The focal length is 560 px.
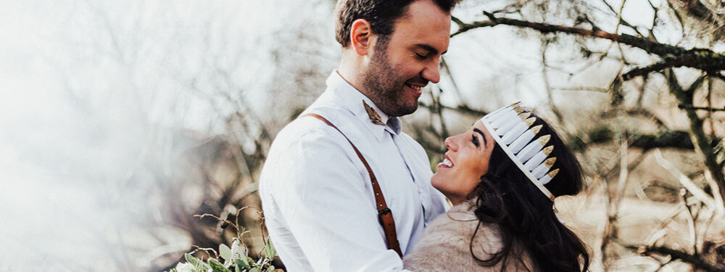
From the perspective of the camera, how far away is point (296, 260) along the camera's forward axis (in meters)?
1.67

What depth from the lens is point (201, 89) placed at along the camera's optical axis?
10.1 m

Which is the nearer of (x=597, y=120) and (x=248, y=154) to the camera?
(x=597, y=120)

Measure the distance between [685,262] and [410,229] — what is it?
4718mm

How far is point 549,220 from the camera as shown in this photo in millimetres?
1861

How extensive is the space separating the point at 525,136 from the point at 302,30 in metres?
7.78

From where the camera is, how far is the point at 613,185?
6.57 m

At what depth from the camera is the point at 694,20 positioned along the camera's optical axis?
4082mm

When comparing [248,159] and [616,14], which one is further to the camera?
[248,159]

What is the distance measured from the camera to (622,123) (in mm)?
6035

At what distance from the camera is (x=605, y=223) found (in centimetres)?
636

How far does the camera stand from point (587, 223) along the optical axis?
273 inches

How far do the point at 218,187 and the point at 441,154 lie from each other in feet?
15.5

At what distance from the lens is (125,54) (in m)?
8.52

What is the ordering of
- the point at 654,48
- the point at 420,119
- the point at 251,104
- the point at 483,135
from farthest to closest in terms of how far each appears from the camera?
1. the point at 251,104
2. the point at 420,119
3. the point at 654,48
4. the point at 483,135

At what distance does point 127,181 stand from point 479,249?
8.49 meters

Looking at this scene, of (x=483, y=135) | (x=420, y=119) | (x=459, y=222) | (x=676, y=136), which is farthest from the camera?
(x=420, y=119)

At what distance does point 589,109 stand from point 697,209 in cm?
148

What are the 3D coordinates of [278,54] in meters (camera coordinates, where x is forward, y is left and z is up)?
(9.63, 1.45, 1.41)

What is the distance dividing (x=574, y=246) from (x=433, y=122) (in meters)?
5.99

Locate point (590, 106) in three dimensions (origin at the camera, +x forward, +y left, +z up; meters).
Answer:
(6.15, -2.50, 0.32)

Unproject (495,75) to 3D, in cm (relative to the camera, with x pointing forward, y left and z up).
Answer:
(703, -167, 75)

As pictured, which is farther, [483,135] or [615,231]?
[615,231]
